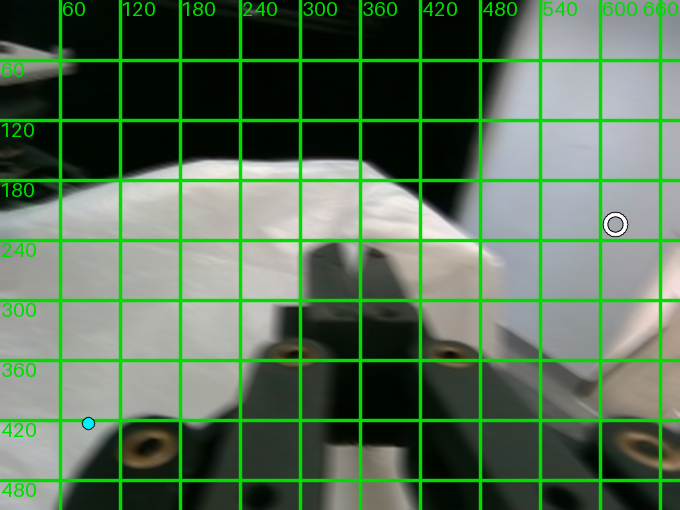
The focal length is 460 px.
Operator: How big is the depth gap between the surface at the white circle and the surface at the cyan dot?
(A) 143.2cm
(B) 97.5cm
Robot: (A)
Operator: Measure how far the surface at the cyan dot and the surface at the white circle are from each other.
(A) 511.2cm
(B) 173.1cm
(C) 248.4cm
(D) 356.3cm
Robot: (B)
